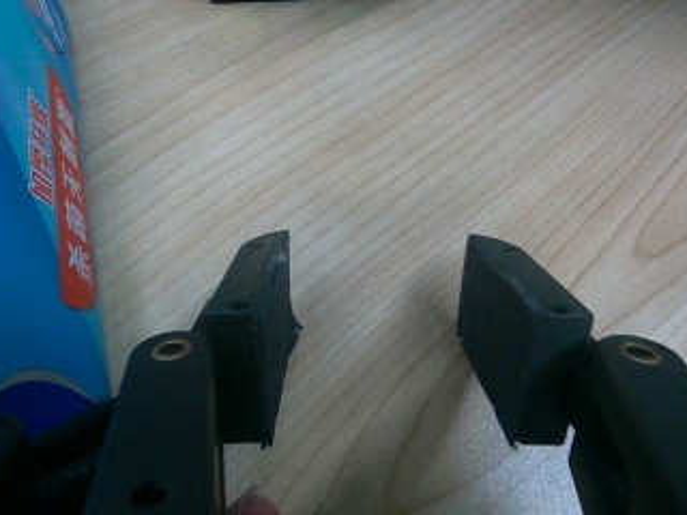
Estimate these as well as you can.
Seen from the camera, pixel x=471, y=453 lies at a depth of 0.096 metres.
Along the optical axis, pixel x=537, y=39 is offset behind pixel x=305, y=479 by 0.069 metres.
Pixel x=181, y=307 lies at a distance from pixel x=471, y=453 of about 0.071 metres.
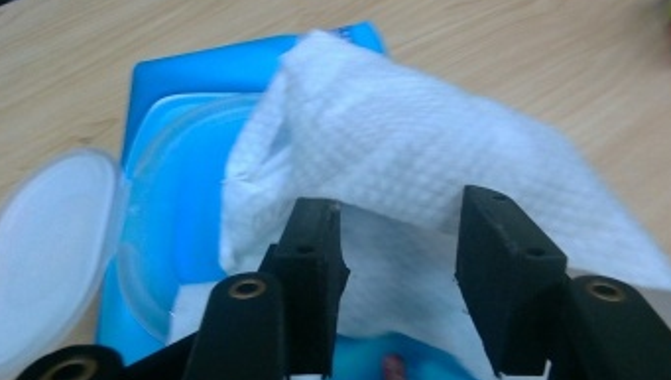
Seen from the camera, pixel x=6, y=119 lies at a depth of 0.295 metres.
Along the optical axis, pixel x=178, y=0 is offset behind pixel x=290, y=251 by 0.266 metres.
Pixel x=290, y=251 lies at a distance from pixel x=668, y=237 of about 0.190 metres.
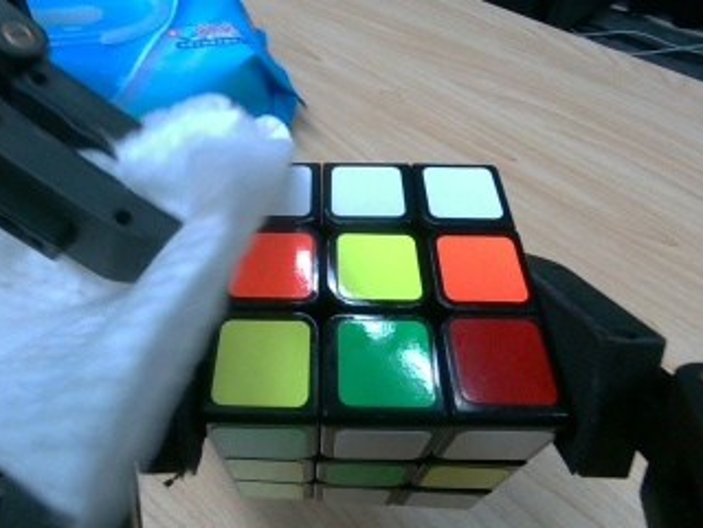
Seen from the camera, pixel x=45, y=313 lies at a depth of 0.085 metres.
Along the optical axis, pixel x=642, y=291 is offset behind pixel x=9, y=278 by 0.156 metres.
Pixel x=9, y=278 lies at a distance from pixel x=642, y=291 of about 0.260 metres.
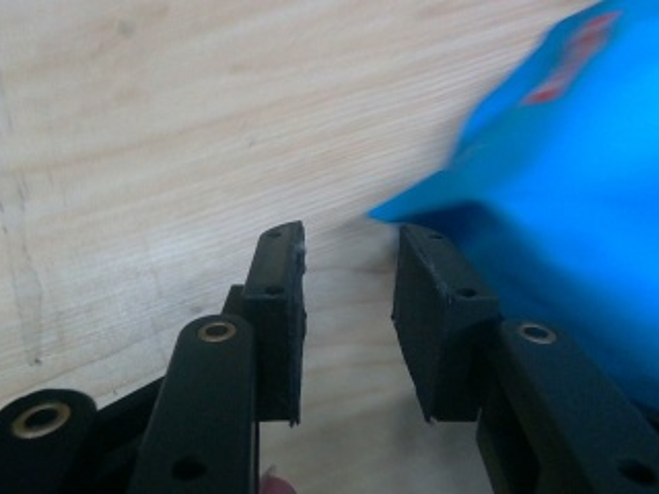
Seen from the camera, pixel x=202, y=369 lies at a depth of 0.061 metres.
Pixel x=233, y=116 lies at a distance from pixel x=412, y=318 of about 0.129 metres.
